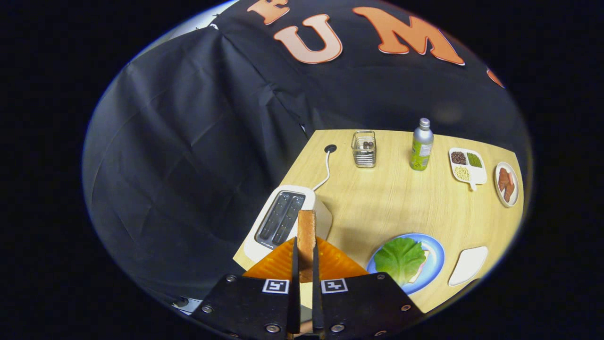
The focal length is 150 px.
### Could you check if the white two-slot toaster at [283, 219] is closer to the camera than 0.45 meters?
Yep

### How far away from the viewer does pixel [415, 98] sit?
43.9 centimeters

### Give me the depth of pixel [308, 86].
75.7 centimeters

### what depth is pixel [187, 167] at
62.7 centimeters

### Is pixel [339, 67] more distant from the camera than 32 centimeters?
Yep

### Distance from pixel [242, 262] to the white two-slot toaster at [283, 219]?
34.5 centimeters

